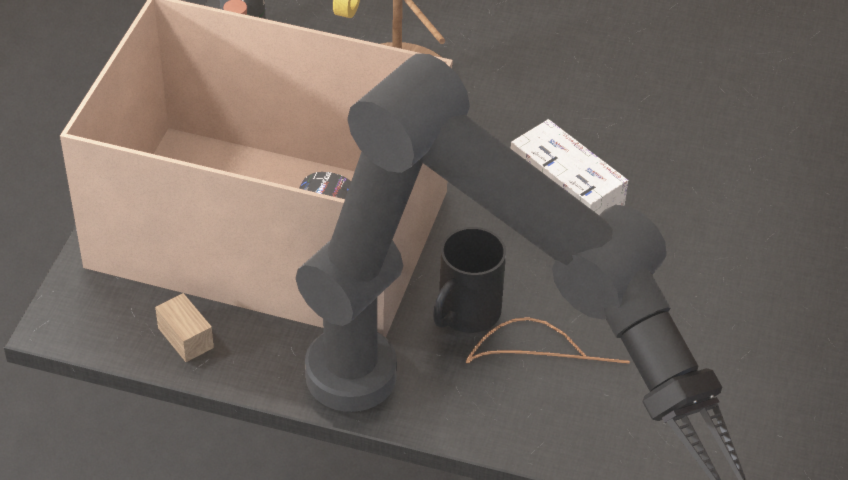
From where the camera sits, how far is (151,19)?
2187 mm

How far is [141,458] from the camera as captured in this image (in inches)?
115.26

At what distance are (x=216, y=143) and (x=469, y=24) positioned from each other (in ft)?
1.351

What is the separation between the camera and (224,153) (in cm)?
230.6

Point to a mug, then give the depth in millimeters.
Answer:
(465, 290), 2061 millimeters

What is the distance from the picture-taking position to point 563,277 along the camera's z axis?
1783 millimetres

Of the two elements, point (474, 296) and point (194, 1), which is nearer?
point (474, 296)

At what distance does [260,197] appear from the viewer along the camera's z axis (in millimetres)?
1984

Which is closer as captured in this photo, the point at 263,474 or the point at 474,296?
the point at 474,296

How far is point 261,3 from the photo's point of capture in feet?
7.885

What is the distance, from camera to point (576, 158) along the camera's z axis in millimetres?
2212

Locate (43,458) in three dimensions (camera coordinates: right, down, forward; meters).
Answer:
(-0.617, 0.354, 2.924)

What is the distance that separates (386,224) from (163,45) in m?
0.558

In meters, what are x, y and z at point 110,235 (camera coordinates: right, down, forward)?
(-0.367, -0.005, 2.112)

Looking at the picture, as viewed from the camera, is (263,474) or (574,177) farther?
(263,474)

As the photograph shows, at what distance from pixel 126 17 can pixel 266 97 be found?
4.975 feet

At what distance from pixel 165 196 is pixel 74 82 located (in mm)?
1579

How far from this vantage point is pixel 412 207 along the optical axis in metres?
2.083
